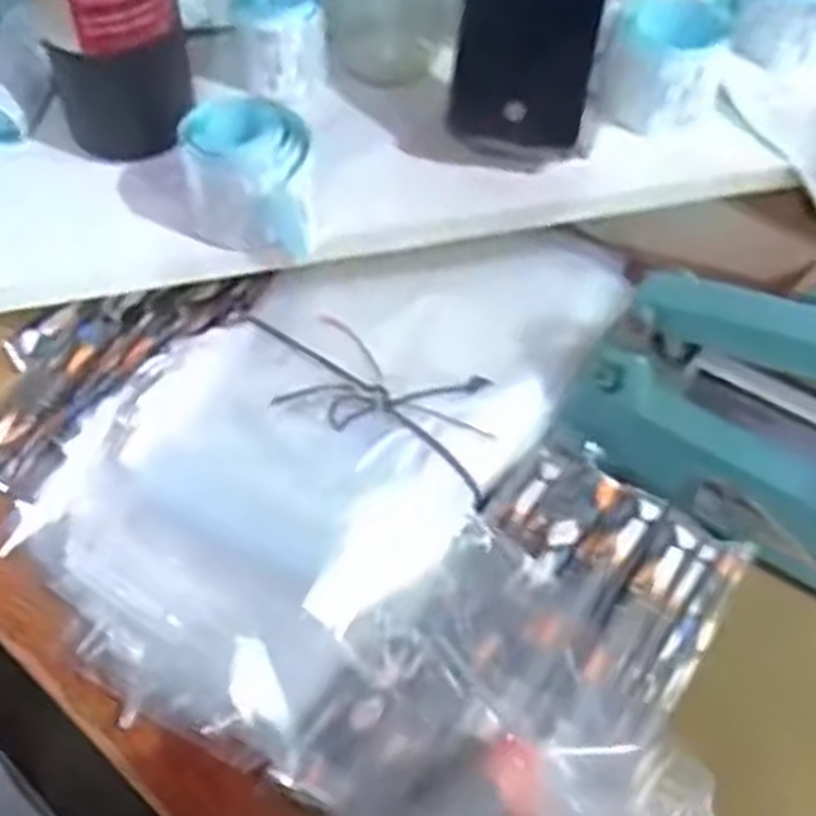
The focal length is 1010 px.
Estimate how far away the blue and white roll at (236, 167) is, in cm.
57.1
